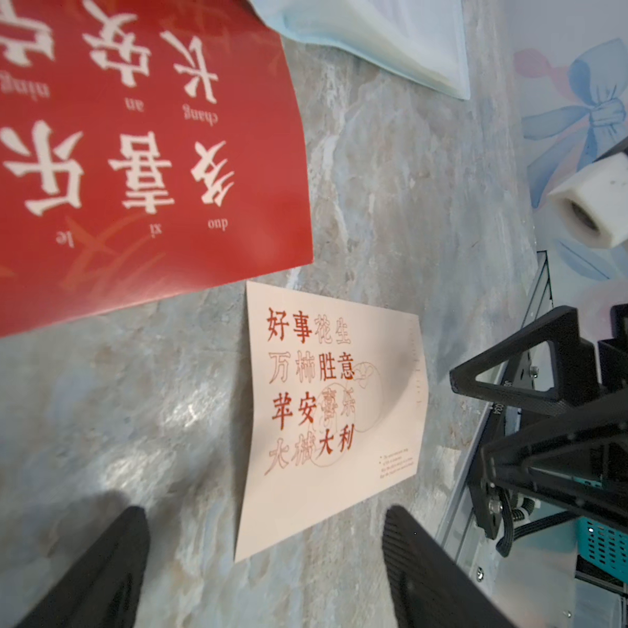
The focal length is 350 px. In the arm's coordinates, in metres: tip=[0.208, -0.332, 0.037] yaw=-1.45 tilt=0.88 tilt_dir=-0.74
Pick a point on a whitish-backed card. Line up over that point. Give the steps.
Whitish-backed card: pixel (338, 354)
Spot straight below the gripper: (212, 488)
Error right in the picture ≈ 0.068 m
Error up in the picture ≈ 0.039 m
Picture right, in the arm's axes = (cos(yaw), sin(yaw)) = (cos(-1.45), sin(-1.45)) = (0.121, -0.993)
Picture up, in the arm's axes = (-sin(yaw), cos(yaw)) = (0.993, 0.121)
Move = error right * picture right + error up * picture up = 0.068 * (0.121, -0.993) + 0.039 * (0.993, 0.121) = (0.047, -0.063) m
Goal = tip + move = (0.208, -0.332) + (0.047, -0.063) = (0.255, -0.395) m
Length of the move = sqrt(0.047^2 + (-0.063)^2) = 0.079 m
Lined up already (within 0.02 m)? 0.079 >= 0.02, so no
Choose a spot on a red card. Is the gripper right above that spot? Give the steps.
Red card: pixel (34, 162)
Spot straight below the gripper: (212, 488)
Error right in the picture ≈ -0.052 m
Error up in the picture ≈ 0.084 m
Picture right, in the arm's axes = (cos(yaw), sin(yaw)) = (cos(-1.45), sin(-1.45)) = (0.121, -0.993)
Picture up, in the arm's axes = (-sin(yaw), cos(yaw)) = (0.993, 0.121)
Move = error right * picture right + error up * picture up = -0.052 * (0.121, -0.993) + 0.084 * (0.993, 0.121) = (0.077, 0.062) m
Goal = tip + move = (0.208, -0.332) + (0.077, 0.062) = (0.285, -0.270) m
Length of the move = sqrt(0.077^2 + 0.062^2) = 0.099 m
Lined up (within 0.02 m)? 0.099 >= 0.02, so no
